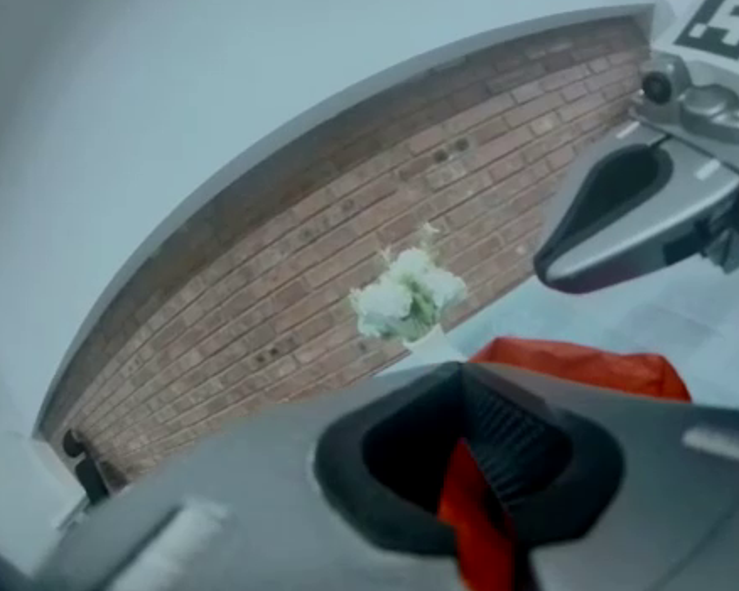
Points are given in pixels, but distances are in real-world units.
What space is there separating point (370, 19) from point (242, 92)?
1.181 feet

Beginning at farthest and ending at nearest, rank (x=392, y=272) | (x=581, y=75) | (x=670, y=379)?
(x=581, y=75) → (x=392, y=272) → (x=670, y=379)

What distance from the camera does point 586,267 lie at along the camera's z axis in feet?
0.289

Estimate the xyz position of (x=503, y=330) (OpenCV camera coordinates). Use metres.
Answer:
(0.318, 0.096, 0.569)

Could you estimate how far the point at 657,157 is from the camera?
0.061 m

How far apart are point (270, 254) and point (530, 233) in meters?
0.773

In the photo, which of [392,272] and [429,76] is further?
[429,76]

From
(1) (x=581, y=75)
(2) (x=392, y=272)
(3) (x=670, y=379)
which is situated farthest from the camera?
(1) (x=581, y=75)

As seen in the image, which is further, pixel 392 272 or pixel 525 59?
pixel 525 59

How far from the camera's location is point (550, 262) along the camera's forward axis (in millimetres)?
105

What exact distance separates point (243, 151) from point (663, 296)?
94.5cm

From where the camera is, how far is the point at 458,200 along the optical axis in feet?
2.097

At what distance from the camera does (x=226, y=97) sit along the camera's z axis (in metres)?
0.513

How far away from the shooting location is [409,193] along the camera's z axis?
0.653 m

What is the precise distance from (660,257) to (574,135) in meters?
0.828

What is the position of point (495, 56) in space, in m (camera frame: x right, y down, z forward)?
(0.331, -0.711, 0.484)

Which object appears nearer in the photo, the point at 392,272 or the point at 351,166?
the point at 392,272

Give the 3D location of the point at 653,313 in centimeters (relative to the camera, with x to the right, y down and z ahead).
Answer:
(47.1, 6.3, 27.0)

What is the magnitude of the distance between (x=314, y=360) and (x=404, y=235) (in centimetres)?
47.5

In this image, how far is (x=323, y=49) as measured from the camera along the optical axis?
0.450 metres

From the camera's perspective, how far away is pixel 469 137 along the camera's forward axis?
1.905ft

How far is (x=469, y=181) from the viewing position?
2.029ft

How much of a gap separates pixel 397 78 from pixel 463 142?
0.834 feet
